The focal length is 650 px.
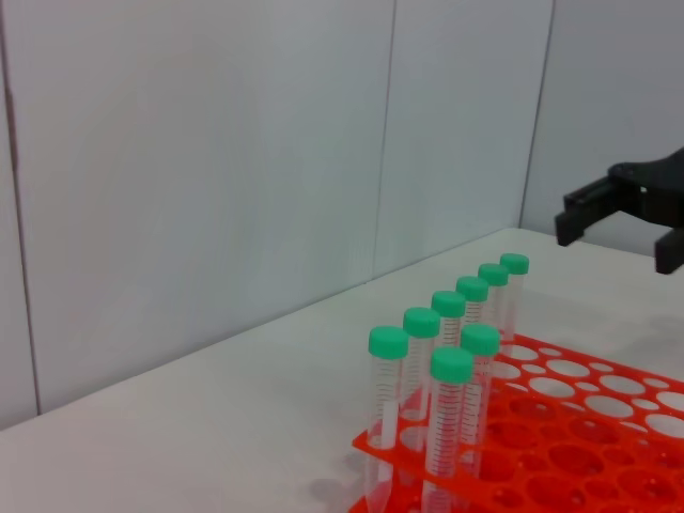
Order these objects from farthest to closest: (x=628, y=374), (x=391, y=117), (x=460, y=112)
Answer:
(x=460, y=112)
(x=391, y=117)
(x=628, y=374)

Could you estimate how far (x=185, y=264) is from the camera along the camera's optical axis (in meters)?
0.524

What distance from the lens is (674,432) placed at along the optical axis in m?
0.479

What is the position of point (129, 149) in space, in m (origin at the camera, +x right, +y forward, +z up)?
(-0.143, 0.458, 0.077)

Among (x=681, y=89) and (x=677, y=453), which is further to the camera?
(x=681, y=89)

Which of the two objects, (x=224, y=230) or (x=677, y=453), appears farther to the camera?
(x=224, y=230)

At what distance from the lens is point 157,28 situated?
451 mm

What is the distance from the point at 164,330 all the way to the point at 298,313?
15.7 centimetres

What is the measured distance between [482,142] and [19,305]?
621 millimetres

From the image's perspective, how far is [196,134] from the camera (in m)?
0.498

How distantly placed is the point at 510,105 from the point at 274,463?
2.131 ft

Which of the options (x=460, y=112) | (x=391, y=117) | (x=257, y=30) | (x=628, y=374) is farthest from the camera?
(x=460, y=112)

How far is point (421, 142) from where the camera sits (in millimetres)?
750

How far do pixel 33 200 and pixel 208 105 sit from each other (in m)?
0.151

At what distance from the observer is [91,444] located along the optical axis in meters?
0.429

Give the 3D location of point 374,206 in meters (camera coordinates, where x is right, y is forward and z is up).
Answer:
(0.044, 0.712, 0.058)

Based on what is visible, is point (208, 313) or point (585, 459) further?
point (208, 313)

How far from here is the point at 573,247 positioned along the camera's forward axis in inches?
36.37

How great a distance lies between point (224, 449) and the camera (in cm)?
43.2

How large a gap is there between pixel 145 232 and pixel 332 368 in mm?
188

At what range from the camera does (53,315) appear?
17.62 inches

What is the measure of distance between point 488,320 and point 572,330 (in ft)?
0.780

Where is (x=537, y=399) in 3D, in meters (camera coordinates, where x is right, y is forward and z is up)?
(0.127, 0.410, -0.088)
